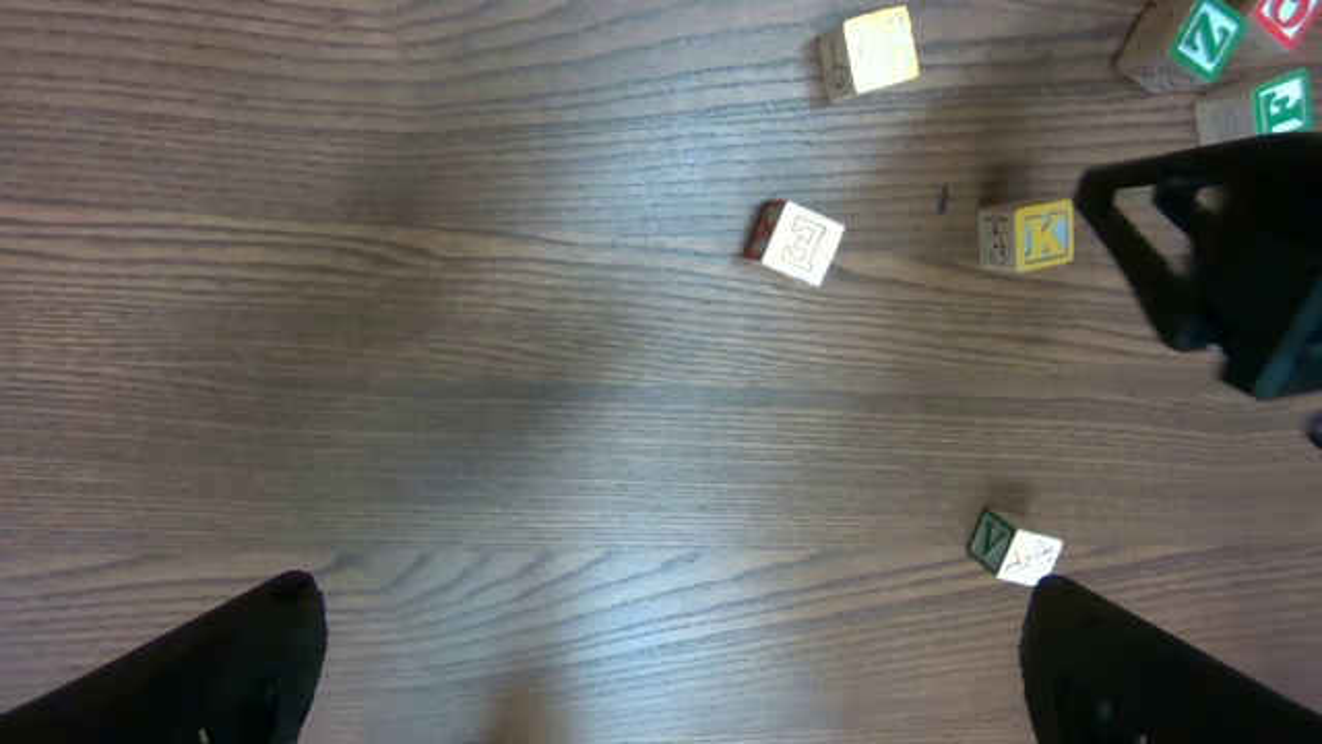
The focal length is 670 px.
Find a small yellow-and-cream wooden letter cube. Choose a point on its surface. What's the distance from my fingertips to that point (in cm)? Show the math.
Where the fingertips would meet: pixel (657, 611), depth ≈ 9.5 cm
Small yellow-and-cream wooden letter cube: pixel (864, 50), depth ≈ 28.4 cm
Ahead = object depth - fingertip depth = 28.4 - 9.5 = 18.9 cm
Right of the fingertips ≈ 8.6 cm
Down from the fingertips ≈ -17.1 cm
Distance = √(ahead² + right² + down²) = √(18.9² + 8.6² + (-17.1)²) = 26.9 cm
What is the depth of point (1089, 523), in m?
0.397
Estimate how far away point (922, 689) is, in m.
0.408
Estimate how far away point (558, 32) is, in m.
0.293
